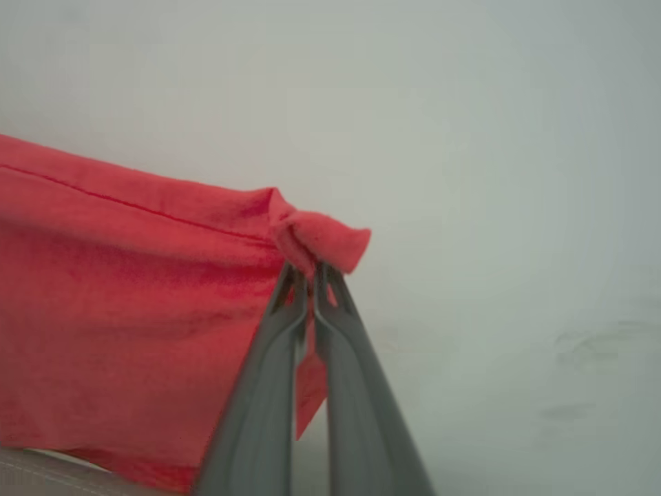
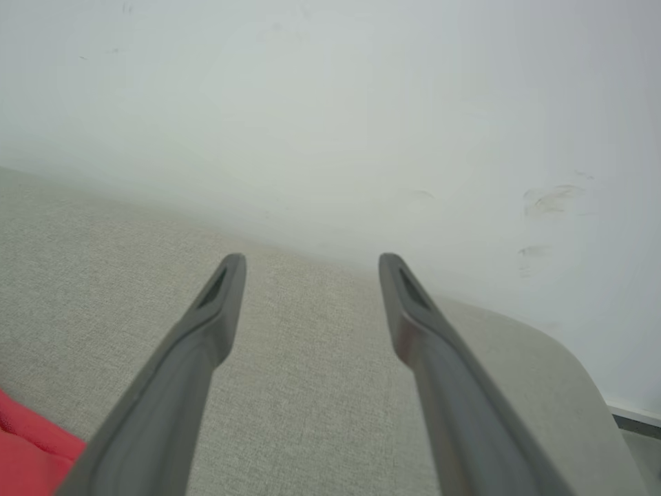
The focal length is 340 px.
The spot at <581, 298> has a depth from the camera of 61.4cm.
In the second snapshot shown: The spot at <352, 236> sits 64.1cm from the camera.
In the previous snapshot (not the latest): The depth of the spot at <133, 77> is 21.4cm.
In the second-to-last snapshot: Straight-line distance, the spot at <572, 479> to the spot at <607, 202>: 32.9cm.
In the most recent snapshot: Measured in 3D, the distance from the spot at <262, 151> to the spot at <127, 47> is 28.3cm.
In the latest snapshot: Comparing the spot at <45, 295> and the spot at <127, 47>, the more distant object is the spot at <127, 47>.
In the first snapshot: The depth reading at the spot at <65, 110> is 22.2cm.
